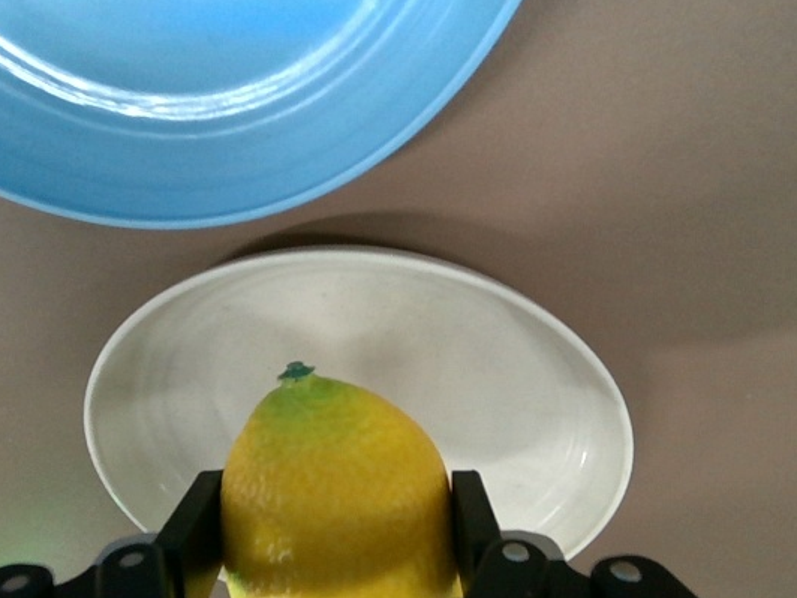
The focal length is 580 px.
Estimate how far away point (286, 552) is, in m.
0.119
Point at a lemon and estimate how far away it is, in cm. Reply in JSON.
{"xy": [333, 505], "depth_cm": 12.1}
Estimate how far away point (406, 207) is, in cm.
17.1
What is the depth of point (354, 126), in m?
0.135
